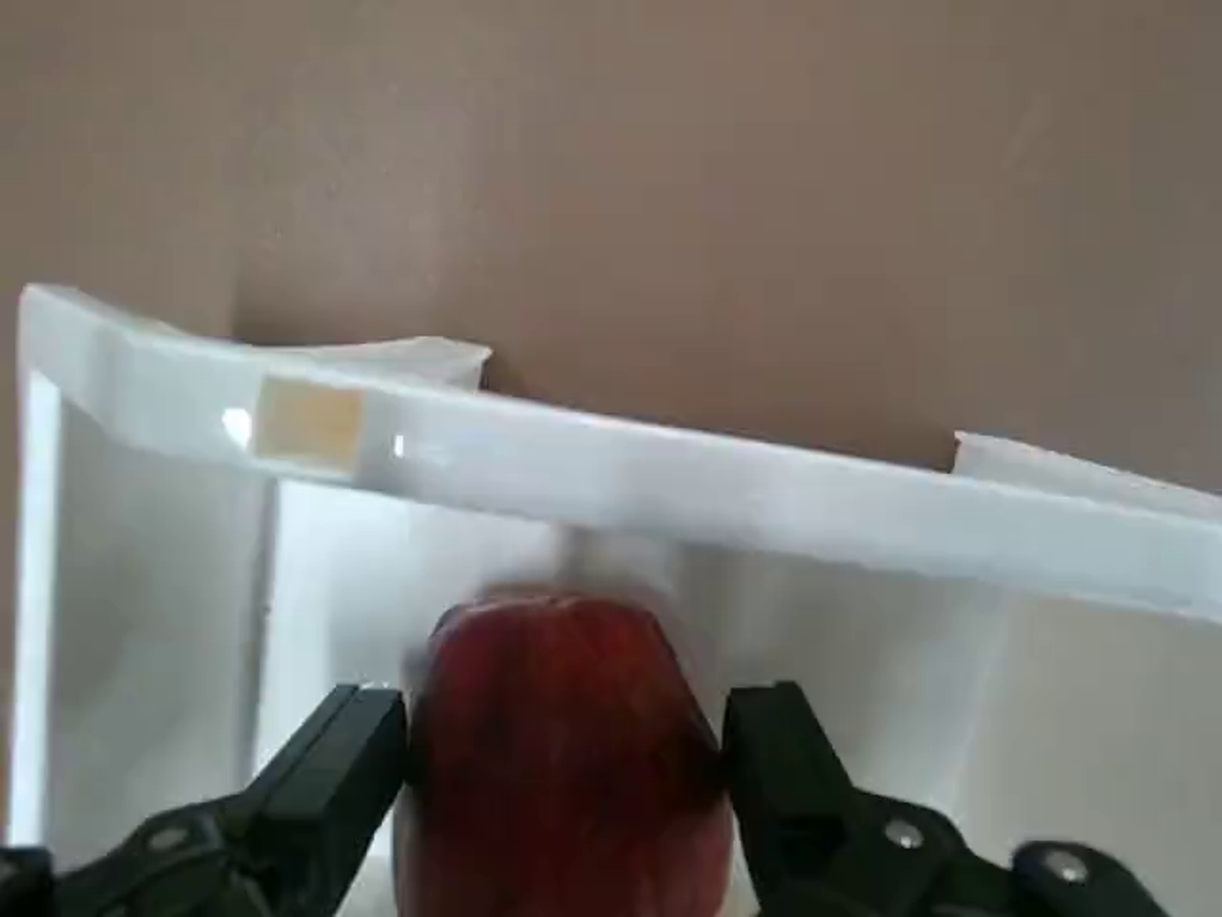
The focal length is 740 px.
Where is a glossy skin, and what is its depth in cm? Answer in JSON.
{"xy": [569, 797], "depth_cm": 11.8}
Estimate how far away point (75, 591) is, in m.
0.126
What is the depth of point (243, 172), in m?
0.168
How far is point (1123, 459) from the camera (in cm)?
19.7
